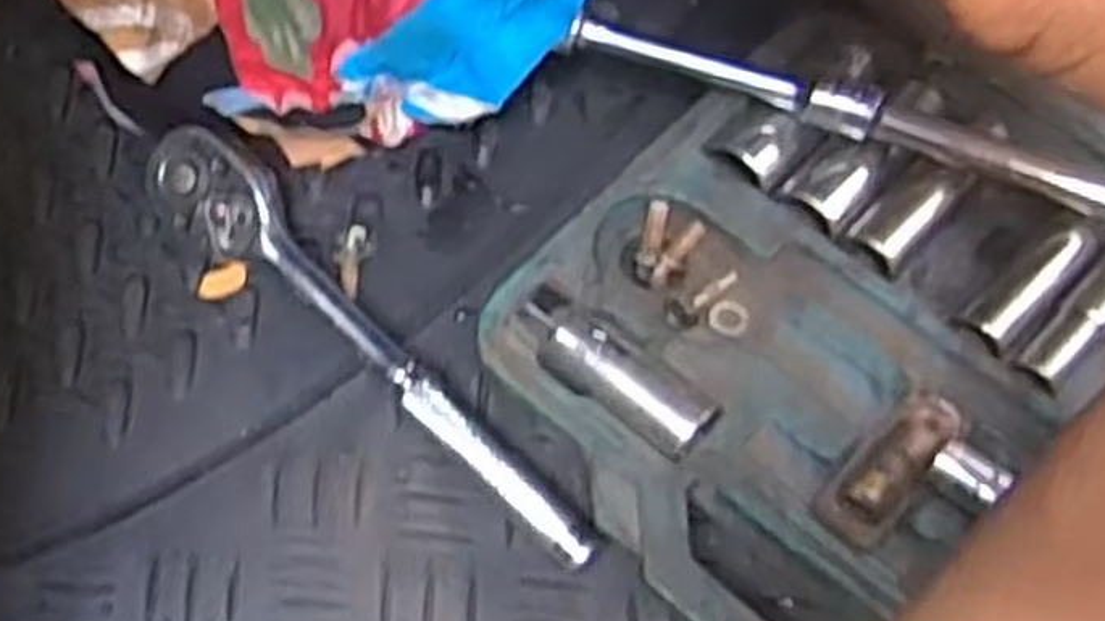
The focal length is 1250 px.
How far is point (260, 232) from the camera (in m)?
0.377
